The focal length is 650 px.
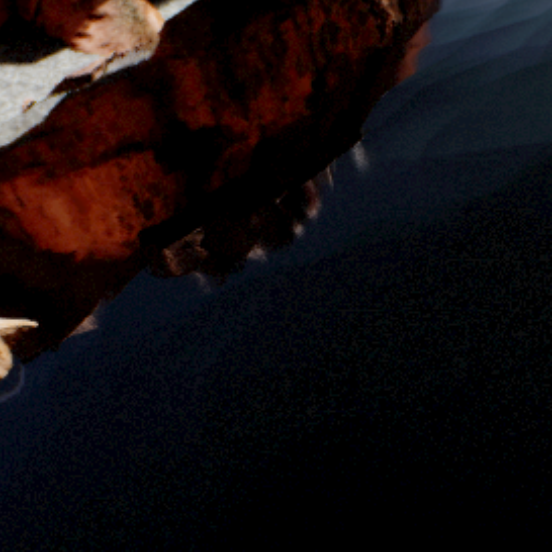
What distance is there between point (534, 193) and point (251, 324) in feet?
18.6

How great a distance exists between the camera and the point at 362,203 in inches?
526

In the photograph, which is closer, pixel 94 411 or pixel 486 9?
pixel 94 411

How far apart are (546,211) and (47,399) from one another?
9731mm

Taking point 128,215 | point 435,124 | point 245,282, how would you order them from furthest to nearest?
point 128,215
point 435,124
point 245,282

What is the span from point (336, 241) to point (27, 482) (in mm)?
6901

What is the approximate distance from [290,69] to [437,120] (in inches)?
279

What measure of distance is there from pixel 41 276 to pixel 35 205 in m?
4.29

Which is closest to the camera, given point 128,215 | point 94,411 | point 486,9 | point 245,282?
point 94,411

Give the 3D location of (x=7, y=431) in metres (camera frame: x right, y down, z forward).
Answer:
(-4.84, 2.90, 12.29)

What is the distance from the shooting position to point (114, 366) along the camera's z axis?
41.0 ft

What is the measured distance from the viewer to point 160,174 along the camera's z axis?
18279 mm

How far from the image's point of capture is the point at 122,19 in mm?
29658

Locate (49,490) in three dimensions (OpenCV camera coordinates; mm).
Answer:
(-3588, 3491, 10657)

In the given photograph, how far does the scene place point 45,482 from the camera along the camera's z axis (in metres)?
10.8

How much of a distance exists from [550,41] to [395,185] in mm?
5985

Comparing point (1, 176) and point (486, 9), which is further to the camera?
point (1, 176)

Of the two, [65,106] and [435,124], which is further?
[65,106]

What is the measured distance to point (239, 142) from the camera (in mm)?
17857

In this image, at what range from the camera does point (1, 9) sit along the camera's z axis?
105 ft

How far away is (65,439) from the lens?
451 inches

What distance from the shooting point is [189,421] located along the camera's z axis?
415 inches

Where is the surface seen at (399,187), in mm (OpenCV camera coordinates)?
(2588, -1789, 13293)
